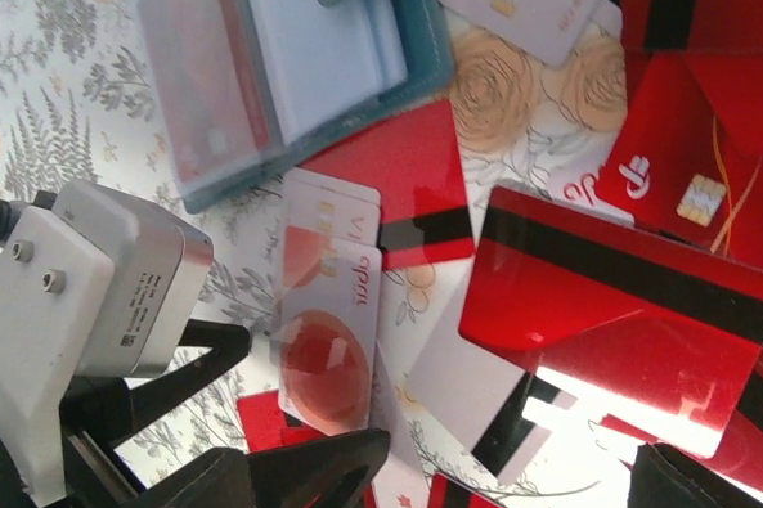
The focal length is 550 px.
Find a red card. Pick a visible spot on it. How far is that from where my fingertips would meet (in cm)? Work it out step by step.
Where the fingertips would meet: pixel (445, 476), depth ~ 9.5 cm
Red card: pixel (399, 158), depth ~ 19.6 cm
Ahead = object depth - fingertip depth = 19.6 - 9.5 = 10.1 cm
Right of the fingertips ~ -1.4 cm
Down from the fingertips ~ -7.7 cm
Straight-line distance = sqrt(ahead**2 + right**2 + down**2) = sqrt(10.1**2 + (-1.4)**2 + (-7.7)**2) = 12.8 cm
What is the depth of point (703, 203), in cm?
14.0
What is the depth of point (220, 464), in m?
0.086
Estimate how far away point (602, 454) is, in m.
0.167
